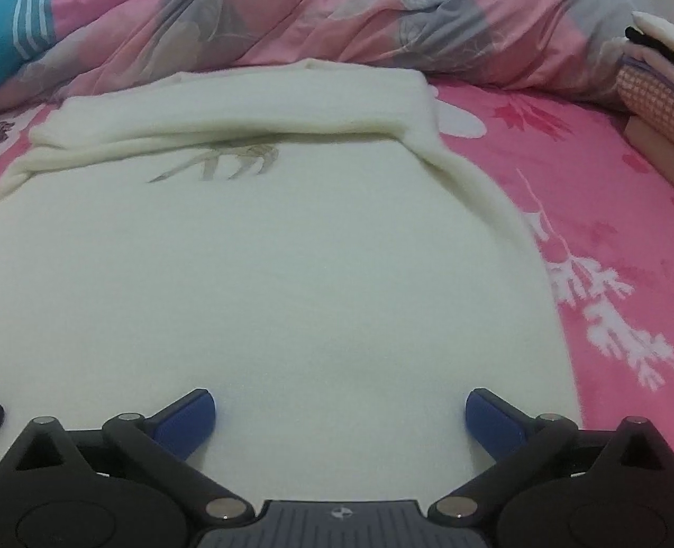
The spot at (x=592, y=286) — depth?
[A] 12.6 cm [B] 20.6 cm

[B]

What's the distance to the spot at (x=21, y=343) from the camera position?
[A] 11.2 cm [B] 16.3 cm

[B]

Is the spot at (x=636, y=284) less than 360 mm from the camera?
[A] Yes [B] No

[A]

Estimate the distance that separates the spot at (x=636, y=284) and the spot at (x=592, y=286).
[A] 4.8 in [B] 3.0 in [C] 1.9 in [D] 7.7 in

[C]

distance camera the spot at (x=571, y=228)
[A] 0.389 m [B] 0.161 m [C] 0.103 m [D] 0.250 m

[D]

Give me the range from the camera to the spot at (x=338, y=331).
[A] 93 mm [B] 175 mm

[B]

